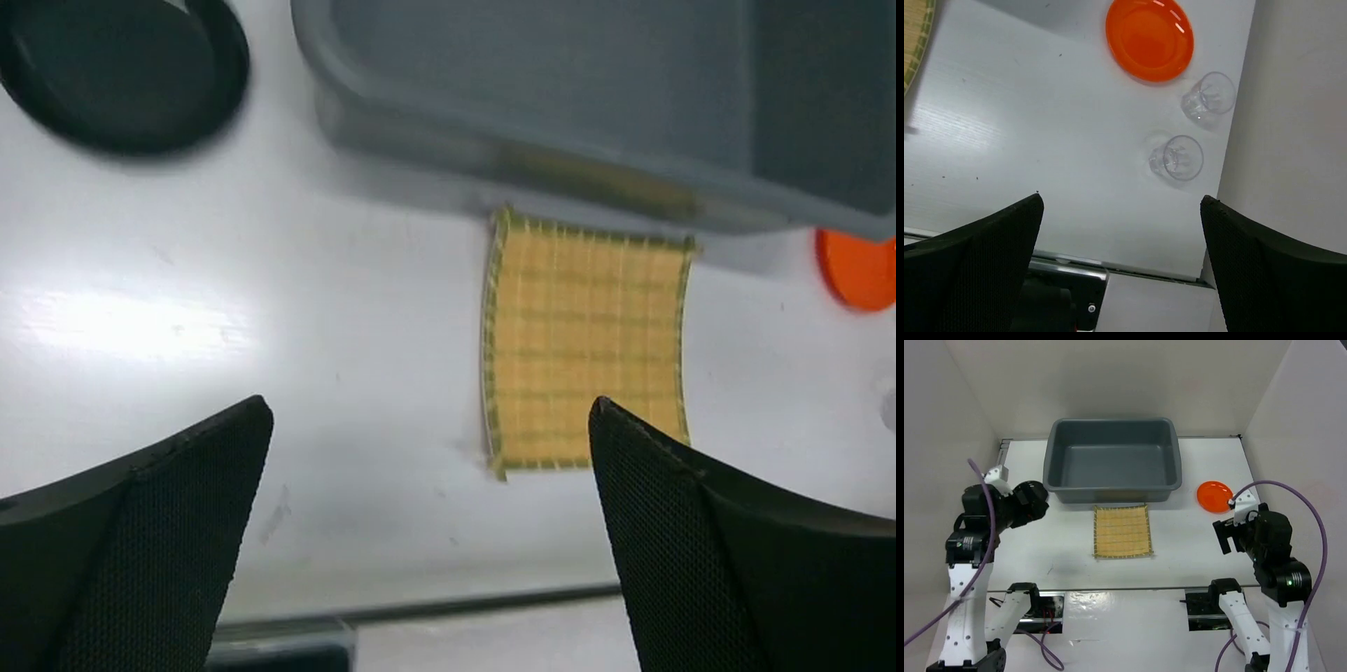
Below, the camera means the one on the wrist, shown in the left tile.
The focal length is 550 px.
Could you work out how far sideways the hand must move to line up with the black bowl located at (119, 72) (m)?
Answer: The left-right offset of the black bowl located at (119, 72) with respect to the end effector is 0.211 metres to the left.
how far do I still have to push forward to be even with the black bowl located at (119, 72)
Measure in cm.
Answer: Depth-wise, along the approach, the black bowl located at (119, 72) lies in front of the fingers by 27.7 centimetres.
